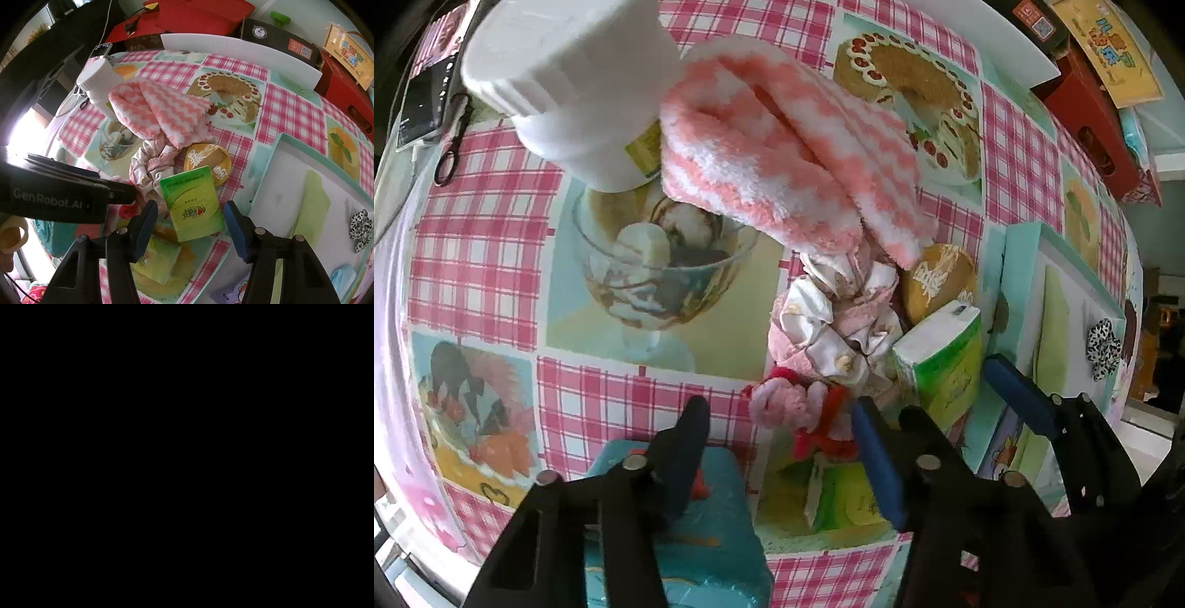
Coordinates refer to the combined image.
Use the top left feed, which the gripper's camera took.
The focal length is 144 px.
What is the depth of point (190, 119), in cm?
16.2
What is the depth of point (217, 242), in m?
0.135
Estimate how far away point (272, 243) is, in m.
0.061
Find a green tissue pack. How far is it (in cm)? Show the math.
Location: (195, 206)
Endpoints: (169, 211), (217, 197)
Size in the image = sqrt((217 - 169)^2 + (211 - 197)^2) = 50 px
True size ≈ 4.4 cm
Depth = focal length * true size / size in the image = 144 * 4.4 / 50 = 12.7 cm
